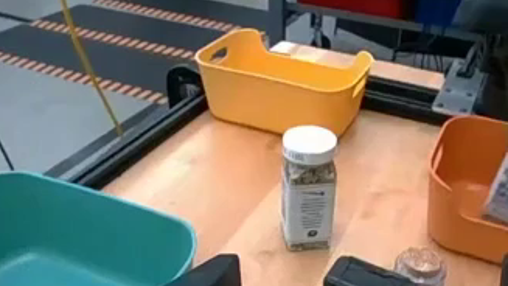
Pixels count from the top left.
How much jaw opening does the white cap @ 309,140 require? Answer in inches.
Somewhere near 1.6 inches.
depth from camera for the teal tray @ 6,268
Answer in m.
That's 0.418 meters.
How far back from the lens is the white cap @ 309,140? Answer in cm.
Its depth is about 41.2 centimeters.
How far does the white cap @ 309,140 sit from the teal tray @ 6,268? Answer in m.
It comes to 0.275 meters.
